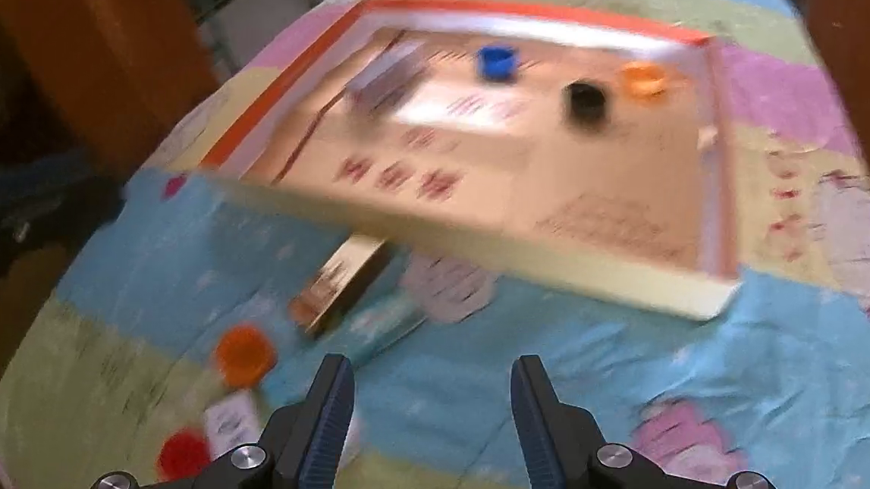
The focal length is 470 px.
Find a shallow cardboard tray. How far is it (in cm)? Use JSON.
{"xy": [695, 296], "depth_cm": 17.9}
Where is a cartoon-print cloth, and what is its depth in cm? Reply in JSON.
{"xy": [635, 356], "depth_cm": 18.7}
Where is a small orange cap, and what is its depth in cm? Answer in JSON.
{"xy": [644, 79], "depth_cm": 28.2}
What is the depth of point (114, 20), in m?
0.265
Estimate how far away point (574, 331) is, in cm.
19.8
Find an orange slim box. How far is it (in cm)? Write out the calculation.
Pixel: (339, 284)
Opposite edges: (299, 329), (378, 241)
Span in the image = sqrt((378 - 299)**2 + (329 - 241)**2) = 118 px
Actual span ~ 5.7 cm
Depth = focal length * actual span / span in the image = 470 * 5.7 / 118 = 22.7 cm
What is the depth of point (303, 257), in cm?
24.9
